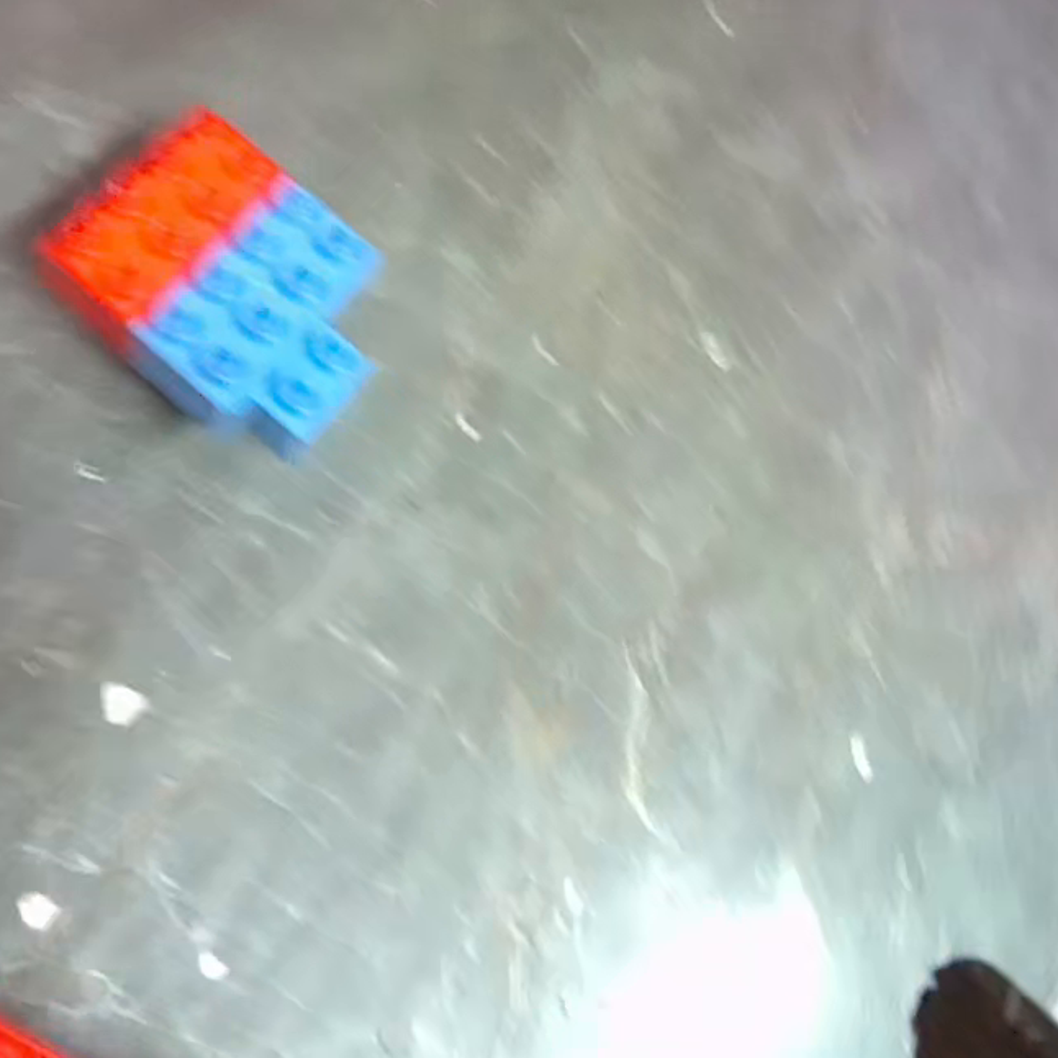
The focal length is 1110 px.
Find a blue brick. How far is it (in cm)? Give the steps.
Pixel: (316, 382)
Edge pixels: (265, 441), (348, 341)
Apparent span = sqrt((348 - 265)^2 + (441 - 341)^2) = 130 px
Actual span ≈ 3.5 cm
Depth = focal length * actual span / apparent span = 1110 * 3.5 / 130 = 29.9 cm
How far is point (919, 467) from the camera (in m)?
0.372
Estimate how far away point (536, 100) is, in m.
0.391
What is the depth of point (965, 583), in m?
0.359
